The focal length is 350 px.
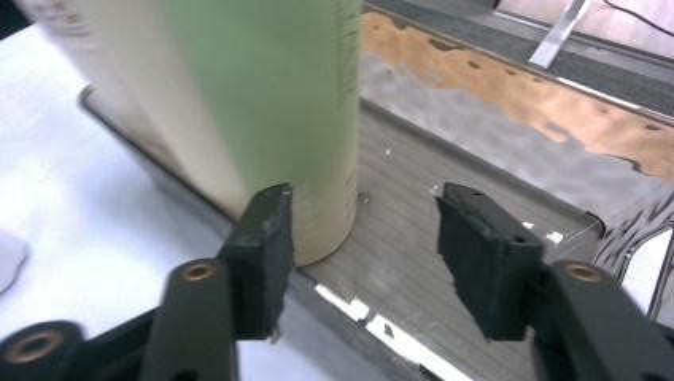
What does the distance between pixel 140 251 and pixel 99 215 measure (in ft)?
0.147

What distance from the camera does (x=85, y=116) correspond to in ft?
0.902

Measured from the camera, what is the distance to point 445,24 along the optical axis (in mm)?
1342

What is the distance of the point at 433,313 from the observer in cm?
18.4

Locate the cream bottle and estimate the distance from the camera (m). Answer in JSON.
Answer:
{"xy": [97, 72], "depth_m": 0.137}

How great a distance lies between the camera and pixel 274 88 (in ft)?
0.315

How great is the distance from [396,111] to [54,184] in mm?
249

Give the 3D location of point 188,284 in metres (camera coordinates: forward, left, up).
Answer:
(0.062, 0.027, -0.017)

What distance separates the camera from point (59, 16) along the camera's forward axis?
11.7 centimetres

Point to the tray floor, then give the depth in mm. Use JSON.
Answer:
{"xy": [479, 167], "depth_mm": 231}

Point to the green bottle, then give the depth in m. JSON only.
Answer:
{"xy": [278, 103], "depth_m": 0.100}

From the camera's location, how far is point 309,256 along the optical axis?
0.616ft

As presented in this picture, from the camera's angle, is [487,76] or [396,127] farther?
[396,127]

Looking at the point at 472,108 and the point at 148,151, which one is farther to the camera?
the point at 472,108

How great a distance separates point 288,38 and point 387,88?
17.1 cm

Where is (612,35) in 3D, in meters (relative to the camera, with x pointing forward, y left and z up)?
(1.265, -1.019, 0.570)

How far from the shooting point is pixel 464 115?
0.219m

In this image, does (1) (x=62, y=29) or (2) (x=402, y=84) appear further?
(2) (x=402, y=84)

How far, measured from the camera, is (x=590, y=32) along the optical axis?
127.9 cm

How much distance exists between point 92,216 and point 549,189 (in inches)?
11.59
